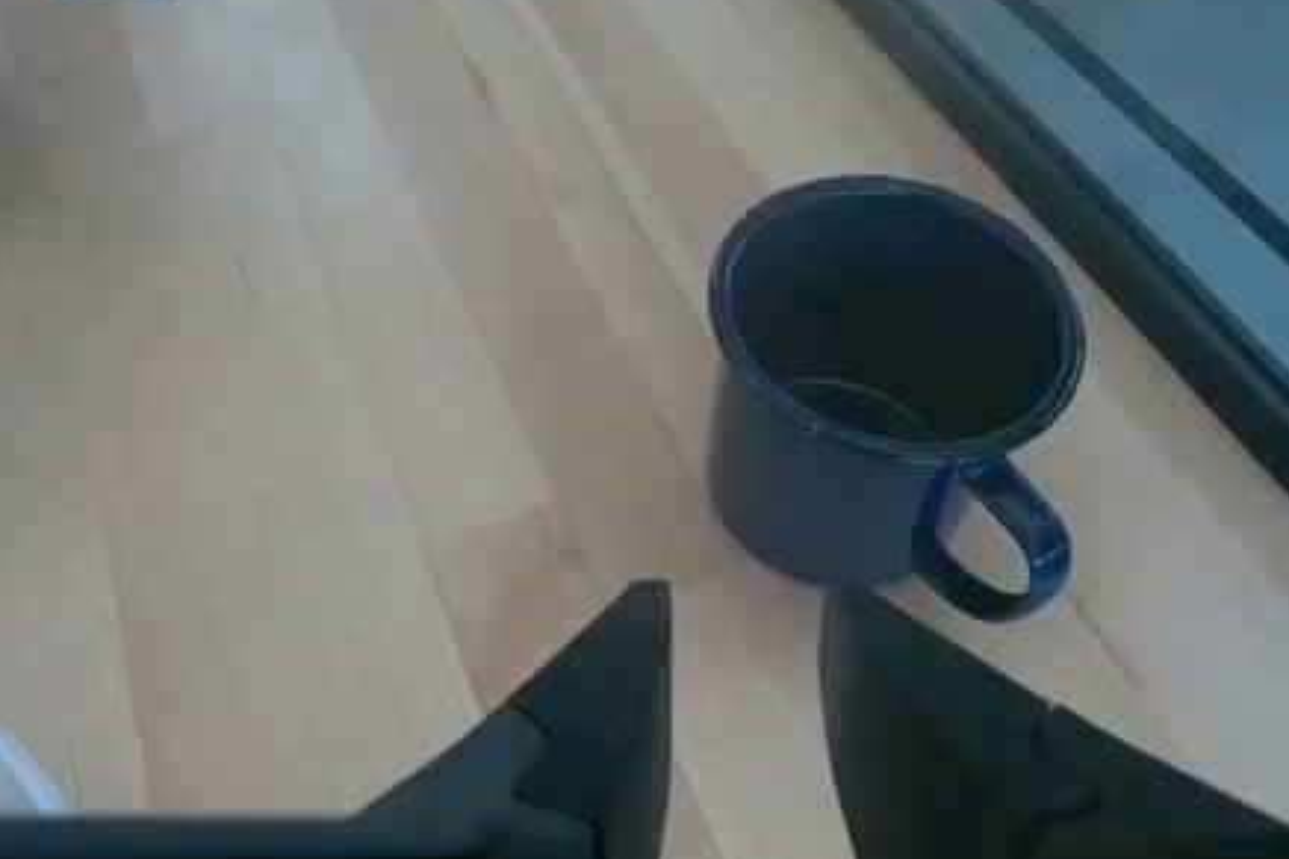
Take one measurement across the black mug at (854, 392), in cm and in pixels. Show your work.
Real size: about 9.1 cm
Edge pixels: (720, 383), (1064, 407)
Size in the image = sqrt((1064 - 720)^2 + (407 - 383)^2) = 345 px
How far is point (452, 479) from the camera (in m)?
0.328
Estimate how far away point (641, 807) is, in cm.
7.9
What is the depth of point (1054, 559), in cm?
25.4
